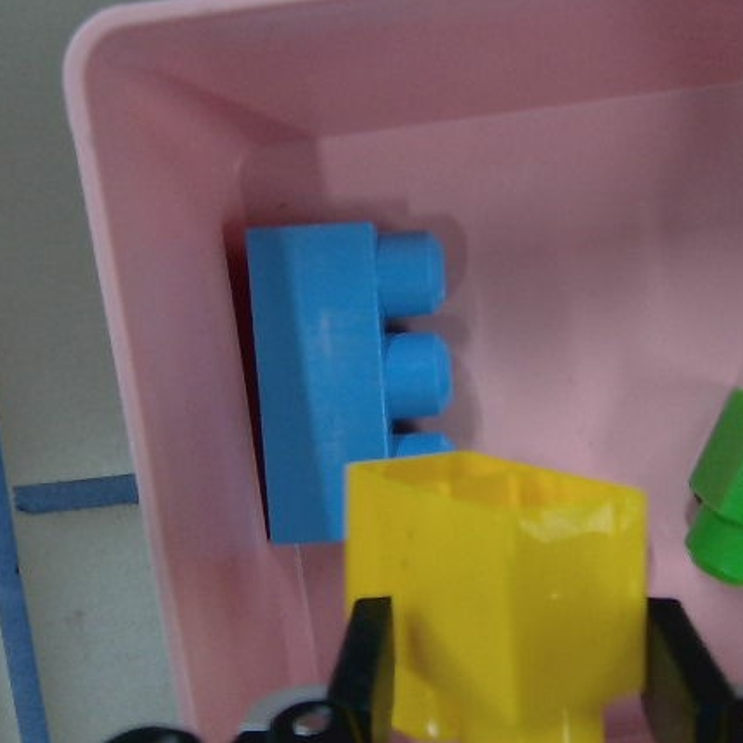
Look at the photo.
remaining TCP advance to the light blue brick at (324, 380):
3 inches.
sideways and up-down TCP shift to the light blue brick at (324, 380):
Left 2 inches, then up 2 inches.
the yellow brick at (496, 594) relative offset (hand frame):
Left 0 inches, then up 1 inch, then back 1 inch.
